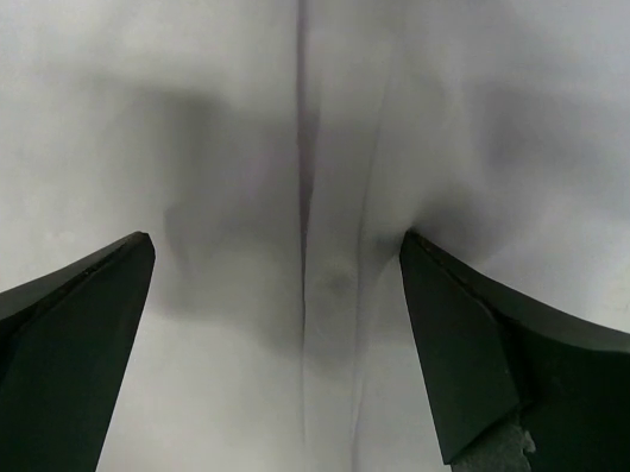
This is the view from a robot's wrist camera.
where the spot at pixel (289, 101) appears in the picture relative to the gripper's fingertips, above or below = Above.
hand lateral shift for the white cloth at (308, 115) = Right 1.0cm.
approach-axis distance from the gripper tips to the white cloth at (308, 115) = 1.7cm.
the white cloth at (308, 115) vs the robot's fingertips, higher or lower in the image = Higher.
